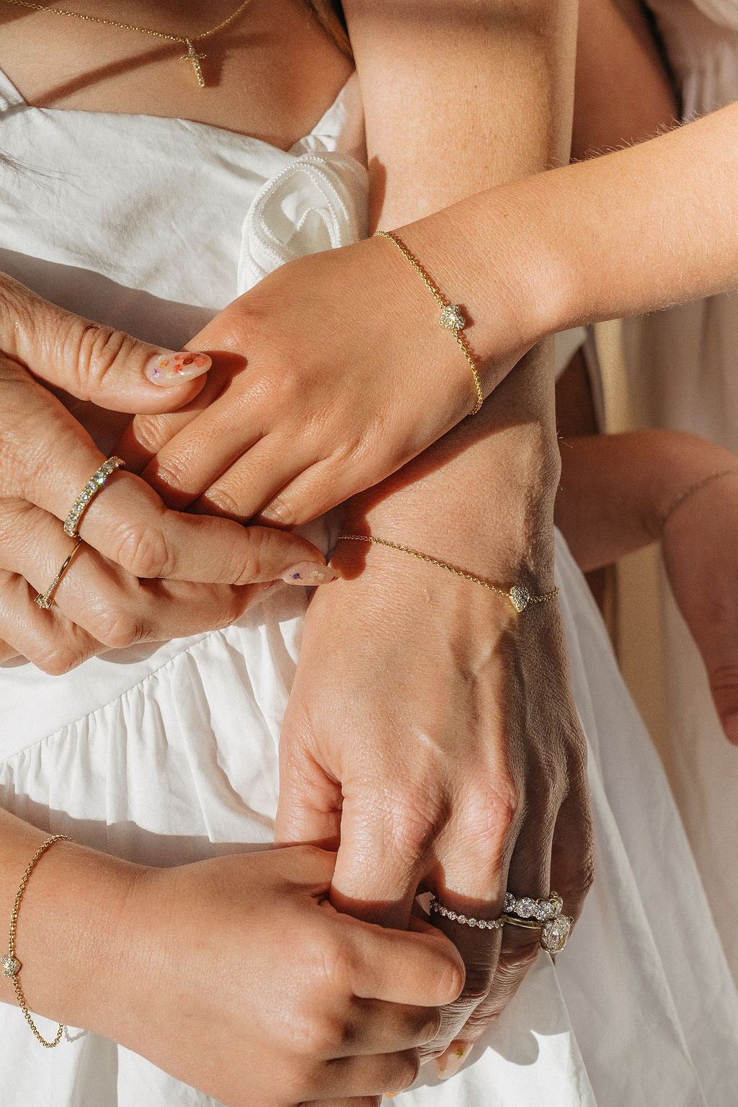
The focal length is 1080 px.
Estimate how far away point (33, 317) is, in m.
0.24
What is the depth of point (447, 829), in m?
0.26
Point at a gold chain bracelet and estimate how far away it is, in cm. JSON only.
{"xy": [509, 594], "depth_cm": 28.5}
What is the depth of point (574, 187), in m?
0.27
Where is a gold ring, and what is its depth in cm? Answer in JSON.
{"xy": [90, 494], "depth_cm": 23.6}
